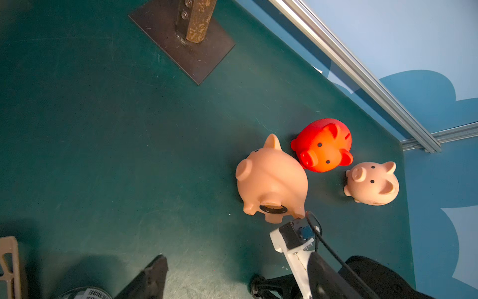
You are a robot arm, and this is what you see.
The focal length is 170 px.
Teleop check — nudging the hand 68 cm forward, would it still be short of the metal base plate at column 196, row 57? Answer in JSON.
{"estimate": false}
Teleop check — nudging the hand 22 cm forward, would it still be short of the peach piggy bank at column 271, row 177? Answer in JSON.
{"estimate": false}
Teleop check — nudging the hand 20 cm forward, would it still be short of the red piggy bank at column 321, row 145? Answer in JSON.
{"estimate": true}
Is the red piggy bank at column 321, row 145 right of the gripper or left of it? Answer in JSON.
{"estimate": "right"}
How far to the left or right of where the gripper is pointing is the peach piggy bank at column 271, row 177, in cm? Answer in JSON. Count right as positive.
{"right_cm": 5.0}
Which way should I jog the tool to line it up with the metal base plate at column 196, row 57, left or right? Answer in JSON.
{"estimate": "left"}
